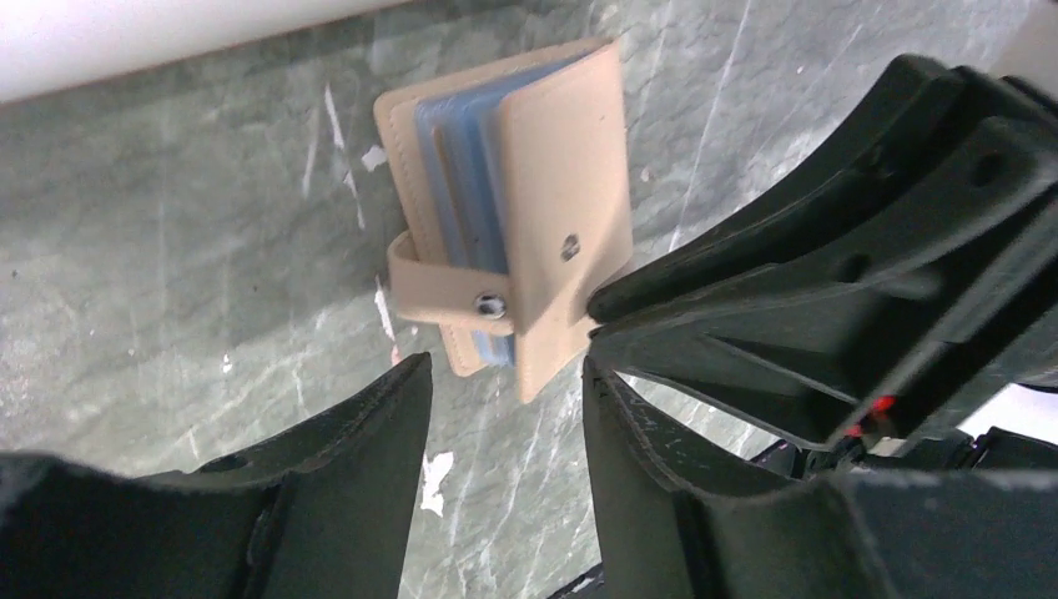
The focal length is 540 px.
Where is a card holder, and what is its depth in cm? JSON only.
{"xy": [550, 187], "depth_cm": 15.2}
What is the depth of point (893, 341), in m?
0.142
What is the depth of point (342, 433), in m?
0.089
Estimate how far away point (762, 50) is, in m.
0.229
